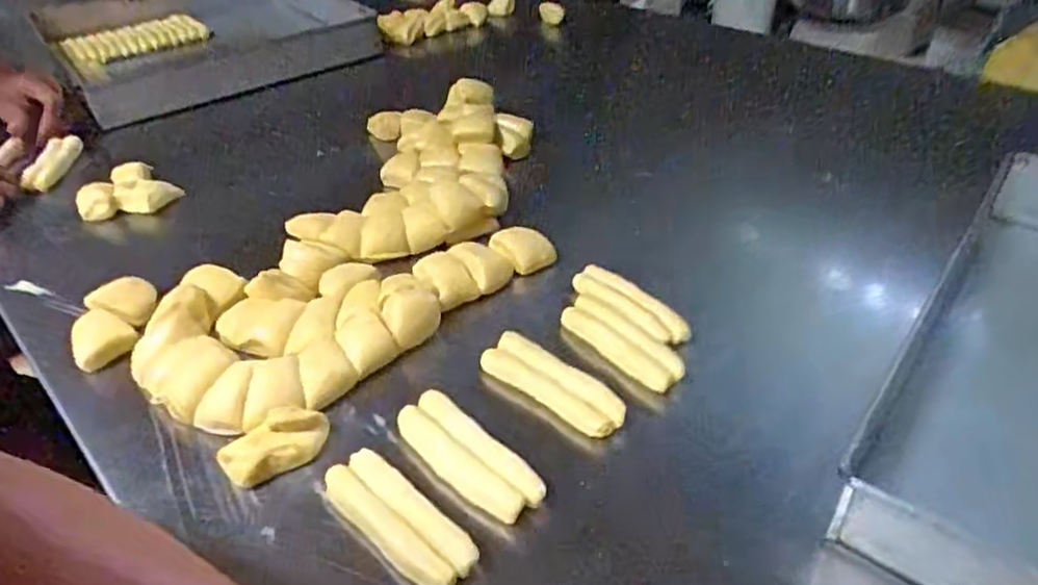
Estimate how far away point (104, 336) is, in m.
0.51
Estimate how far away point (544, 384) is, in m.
0.46
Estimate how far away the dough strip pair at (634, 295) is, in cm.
52.7
